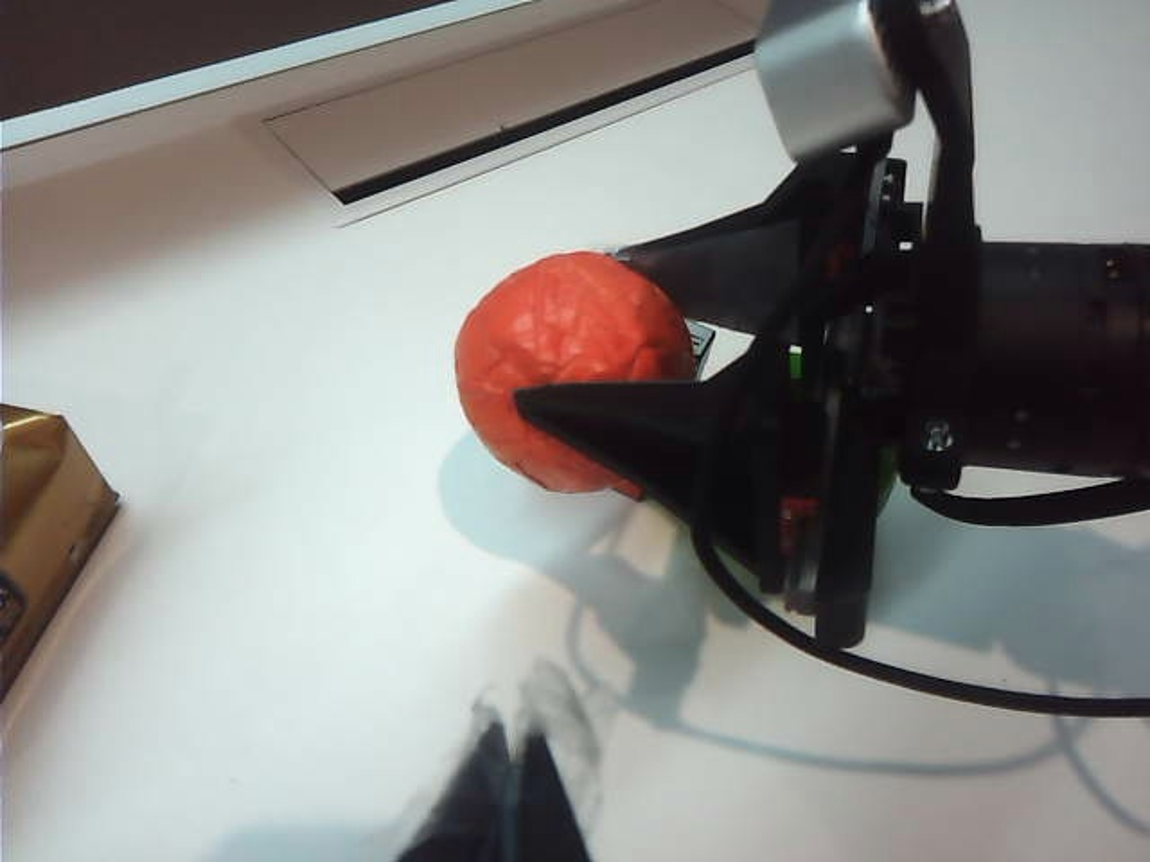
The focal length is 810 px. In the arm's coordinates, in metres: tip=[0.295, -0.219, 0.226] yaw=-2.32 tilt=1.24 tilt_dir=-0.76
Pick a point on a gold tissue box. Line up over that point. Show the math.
Gold tissue box: pixel (58, 507)
Where the gripper would land: below the image
Gap right in the image ≈ -0.167 m
Gap up in the image ≈ 0.131 m
Image right, in the arm's axes = (cos(yaw), sin(yaw)) = (cos(-2.32), sin(-2.32)) = (-0.681, -0.732)
Image up, in the arm's axes = (-sin(yaw), cos(yaw)) = (0.732, -0.681)
Move = gap right × image right + gap up × image up = -0.167 × (-0.681, -0.732) + 0.131 × (0.732, -0.681) = (0.210, 0.033) m
New position = tip + move = (0.295, -0.219) + (0.210, 0.033) = (0.505, -0.186) m
Distance to move = √(0.210² + 0.033²) = 0.213 m
Already lined up (within 0.02 m)? 0.213 ≥ 0.02, so no
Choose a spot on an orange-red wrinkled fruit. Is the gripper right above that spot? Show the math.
Orange-red wrinkled fruit: pixel (572, 318)
Where the gripper would land: below the image
Gap right in the image ≈ 0.006 m
Gap up in the image ≈ 0.143 m
Image right, in the arm's axes = (cos(yaw), sin(yaw)) = (cos(-2.32), sin(-2.32)) = (-0.681, -0.732)
Image up, in the arm's axes = (-sin(yaw), cos(yaw)) = (0.732, -0.681)
Move = gap right × image right + gap up × image up = 0.006 × (-0.681, -0.732) + 0.143 × (0.732, -0.681) = (0.101, -0.102) m
New position = tip + move = (0.295, -0.219) + (0.101, -0.102) = (0.396, -0.321) m
Distance to move = √(0.101² + (-0.102)²) = 0.144 m
Lined up (within 0.02 m)? 0.144 ≥ 0.02, so no
